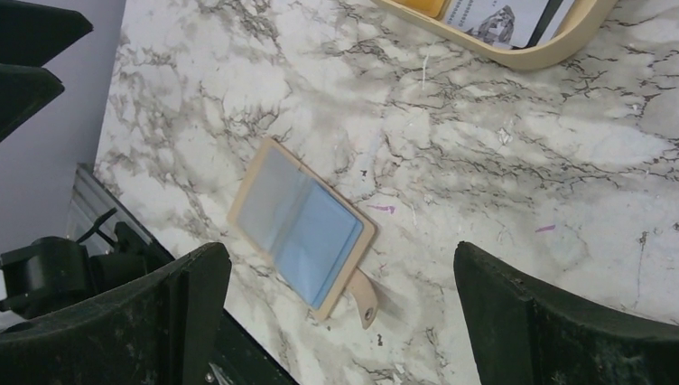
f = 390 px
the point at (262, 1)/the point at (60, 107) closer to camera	The point at (262, 1)
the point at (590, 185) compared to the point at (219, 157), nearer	The point at (590, 185)
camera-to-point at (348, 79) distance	339 millimeters
